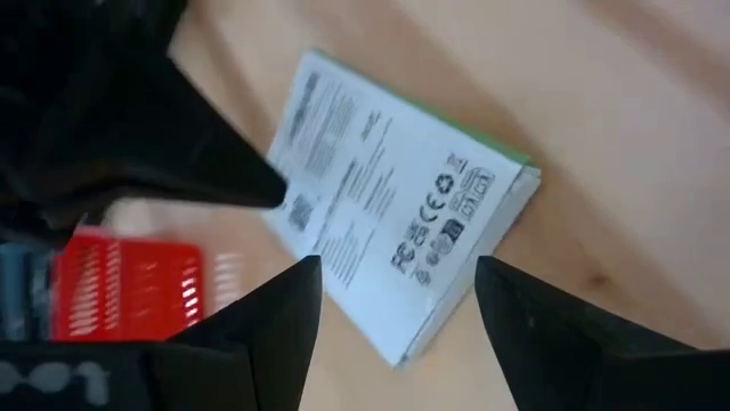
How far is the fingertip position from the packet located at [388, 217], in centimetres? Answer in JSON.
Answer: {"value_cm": 4.6}
